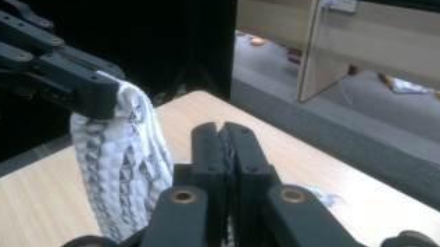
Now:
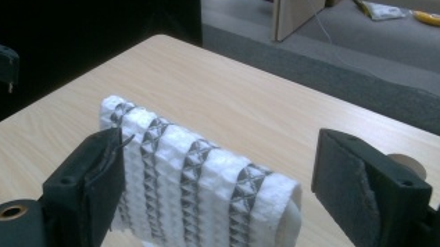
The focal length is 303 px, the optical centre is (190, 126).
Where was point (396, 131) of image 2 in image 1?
[413, 209]
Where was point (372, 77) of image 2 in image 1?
[391, 147]
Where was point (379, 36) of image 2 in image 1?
[400, 108]
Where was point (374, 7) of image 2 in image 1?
[395, 80]
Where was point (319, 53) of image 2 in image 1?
[340, 117]
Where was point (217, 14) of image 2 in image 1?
[244, 69]
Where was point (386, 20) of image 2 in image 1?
[407, 93]
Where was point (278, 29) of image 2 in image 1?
[301, 91]
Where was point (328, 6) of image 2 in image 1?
[351, 73]
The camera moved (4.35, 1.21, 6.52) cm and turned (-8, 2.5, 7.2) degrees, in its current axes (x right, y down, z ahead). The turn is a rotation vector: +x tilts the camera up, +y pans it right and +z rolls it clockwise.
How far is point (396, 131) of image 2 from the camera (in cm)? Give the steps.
In image 1: (413, 209)
Lens distortion: small
With the camera's turn undone = (413, 209) rotated by (8, -2.5, -7.2) degrees = (394, 137)
Shift in y = 137 − 131 = 6 px, too small to triangulate
Depth ≈ 41.7 cm
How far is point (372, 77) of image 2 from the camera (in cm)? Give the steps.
In image 1: (391, 147)
Lens distortion: small
With the camera's turn undone = (391, 147) rotated by (8, -2.5, -7.2) degrees = (372, 81)
Shift in y = 81 − 77 = 4 px, too small to triangulate
Depth ≈ 147.1 cm
